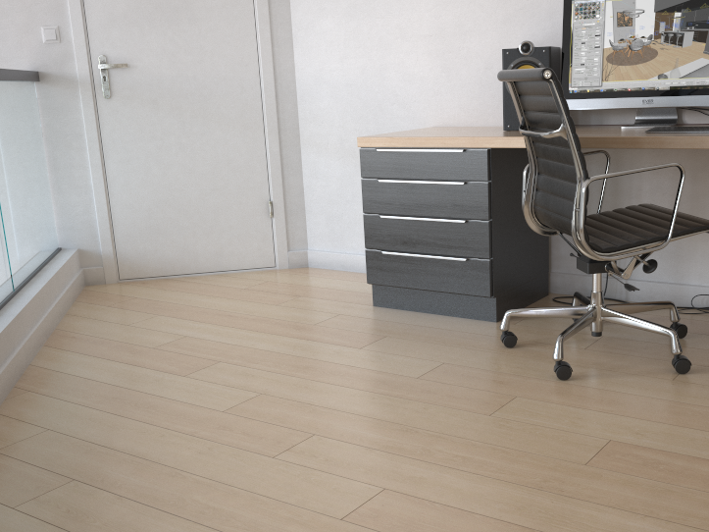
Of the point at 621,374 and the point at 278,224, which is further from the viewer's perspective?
the point at 278,224

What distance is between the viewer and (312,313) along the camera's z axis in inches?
151

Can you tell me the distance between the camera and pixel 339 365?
3.10 metres

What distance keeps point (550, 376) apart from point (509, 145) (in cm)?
93

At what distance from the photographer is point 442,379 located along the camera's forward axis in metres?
2.89

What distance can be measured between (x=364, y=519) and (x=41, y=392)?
1510 millimetres

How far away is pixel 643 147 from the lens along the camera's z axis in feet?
9.75

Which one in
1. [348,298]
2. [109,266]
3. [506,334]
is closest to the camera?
[506,334]

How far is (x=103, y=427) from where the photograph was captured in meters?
2.66

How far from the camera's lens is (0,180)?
361 centimetres

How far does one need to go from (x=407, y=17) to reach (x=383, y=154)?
87 cm

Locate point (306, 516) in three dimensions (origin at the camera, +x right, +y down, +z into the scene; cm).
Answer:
(-11, 59, 202)

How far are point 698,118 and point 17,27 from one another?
3210 mm

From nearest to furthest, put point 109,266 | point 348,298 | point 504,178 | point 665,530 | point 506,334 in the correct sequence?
point 665,530
point 506,334
point 504,178
point 348,298
point 109,266

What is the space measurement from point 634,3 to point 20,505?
2752mm

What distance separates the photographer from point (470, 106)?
4020 millimetres

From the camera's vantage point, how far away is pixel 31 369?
3.28 meters

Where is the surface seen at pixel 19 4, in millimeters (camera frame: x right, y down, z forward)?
(-1626, -1267, 4362)

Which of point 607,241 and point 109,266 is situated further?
point 109,266

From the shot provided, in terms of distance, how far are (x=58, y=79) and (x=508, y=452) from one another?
3.20 meters

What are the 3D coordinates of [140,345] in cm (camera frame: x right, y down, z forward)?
(-85, 32, 351)

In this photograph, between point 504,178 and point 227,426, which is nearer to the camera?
point 227,426

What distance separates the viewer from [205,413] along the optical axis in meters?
2.72
